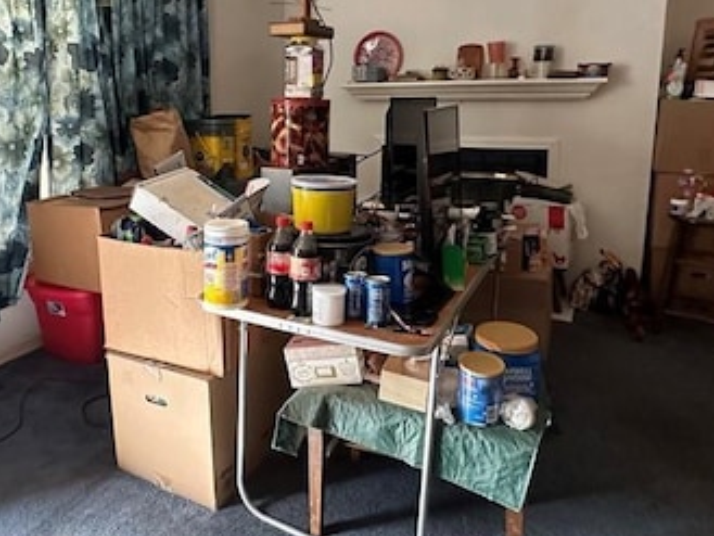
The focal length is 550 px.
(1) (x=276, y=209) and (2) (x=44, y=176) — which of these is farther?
(2) (x=44, y=176)

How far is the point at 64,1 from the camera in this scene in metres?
2.37

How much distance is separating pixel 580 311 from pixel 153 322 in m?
2.47

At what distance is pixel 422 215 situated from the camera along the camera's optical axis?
58.7 inches

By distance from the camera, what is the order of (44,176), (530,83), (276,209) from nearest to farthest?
(276,209), (44,176), (530,83)

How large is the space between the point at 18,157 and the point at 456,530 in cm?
229

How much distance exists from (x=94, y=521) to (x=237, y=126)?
2151 mm

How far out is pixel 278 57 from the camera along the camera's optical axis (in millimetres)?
4373

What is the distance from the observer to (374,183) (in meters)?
3.81

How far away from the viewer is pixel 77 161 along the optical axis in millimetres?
2580

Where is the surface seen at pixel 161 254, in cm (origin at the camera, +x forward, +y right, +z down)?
(156, -58, -5)

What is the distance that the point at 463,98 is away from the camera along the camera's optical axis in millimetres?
3386

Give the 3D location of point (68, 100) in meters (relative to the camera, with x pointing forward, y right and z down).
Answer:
(2.48, -1.43, -0.83)

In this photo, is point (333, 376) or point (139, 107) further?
point (139, 107)

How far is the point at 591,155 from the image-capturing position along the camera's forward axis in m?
3.22

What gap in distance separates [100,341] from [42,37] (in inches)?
57.1

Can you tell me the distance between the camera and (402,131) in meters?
1.56

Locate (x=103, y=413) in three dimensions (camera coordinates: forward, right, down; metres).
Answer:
(2.17, -1.01, 0.55)

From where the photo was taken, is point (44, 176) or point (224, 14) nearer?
point (44, 176)

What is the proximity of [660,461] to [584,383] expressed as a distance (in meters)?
0.48

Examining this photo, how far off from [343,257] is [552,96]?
2318 mm

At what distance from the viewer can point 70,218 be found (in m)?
2.34

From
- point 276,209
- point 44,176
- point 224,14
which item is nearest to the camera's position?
point 276,209
